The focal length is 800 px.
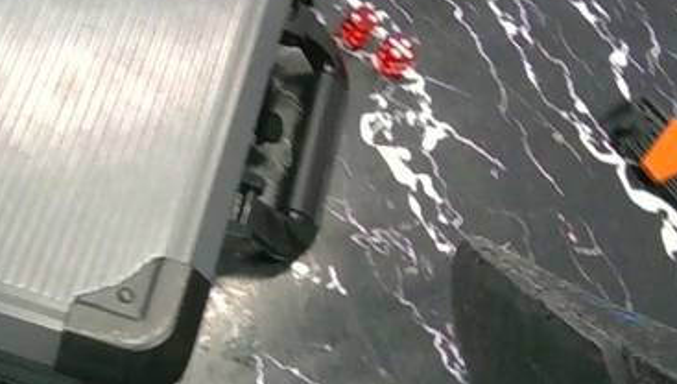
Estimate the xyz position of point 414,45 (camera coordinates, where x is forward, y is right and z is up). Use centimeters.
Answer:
(51.2, 4.6, 9.3)

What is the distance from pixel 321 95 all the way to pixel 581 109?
18.7 centimetres

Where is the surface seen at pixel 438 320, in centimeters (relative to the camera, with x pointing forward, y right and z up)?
(44.4, 5.2, -6.9)

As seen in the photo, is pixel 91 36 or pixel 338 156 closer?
pixel 91 36

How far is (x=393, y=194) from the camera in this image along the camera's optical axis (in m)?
0.47

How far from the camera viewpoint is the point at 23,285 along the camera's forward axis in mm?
278

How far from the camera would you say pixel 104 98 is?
0.32 metres

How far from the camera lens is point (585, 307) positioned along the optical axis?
0.11m

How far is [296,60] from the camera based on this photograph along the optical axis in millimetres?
479

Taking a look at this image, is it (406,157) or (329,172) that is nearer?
(329,172)

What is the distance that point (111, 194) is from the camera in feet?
1.00

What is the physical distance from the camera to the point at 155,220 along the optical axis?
305 mm

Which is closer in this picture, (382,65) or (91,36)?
(91,36)

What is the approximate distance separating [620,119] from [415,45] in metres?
0.14

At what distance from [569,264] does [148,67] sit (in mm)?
280

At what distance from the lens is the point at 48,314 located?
275 mm

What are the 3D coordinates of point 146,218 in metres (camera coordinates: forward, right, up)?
(0.304, -0.075, -0.010)

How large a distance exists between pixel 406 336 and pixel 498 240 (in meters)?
0.09

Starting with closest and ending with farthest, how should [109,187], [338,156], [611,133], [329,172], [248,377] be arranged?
[109,187] < [248,377] < [329,172] < [338,156] < [611,133]

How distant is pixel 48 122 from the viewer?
30.7 cm

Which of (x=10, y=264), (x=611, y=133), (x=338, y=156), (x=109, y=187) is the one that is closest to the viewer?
(x=10, y=264)

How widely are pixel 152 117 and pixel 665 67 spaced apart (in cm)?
39.6

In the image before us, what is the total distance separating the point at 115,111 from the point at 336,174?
167mm
